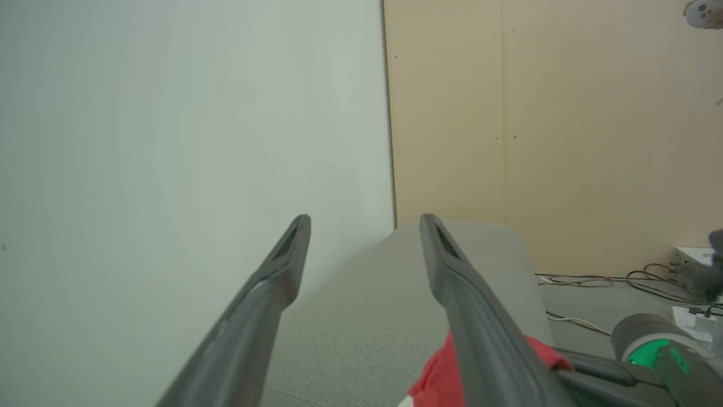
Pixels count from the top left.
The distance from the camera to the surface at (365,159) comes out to 1.182 m.
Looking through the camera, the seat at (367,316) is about 0.536 m away.
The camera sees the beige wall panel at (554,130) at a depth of 1.141 m.
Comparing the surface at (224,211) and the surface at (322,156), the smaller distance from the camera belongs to the surface at (224,211).
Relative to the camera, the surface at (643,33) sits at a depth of 0.983 m.
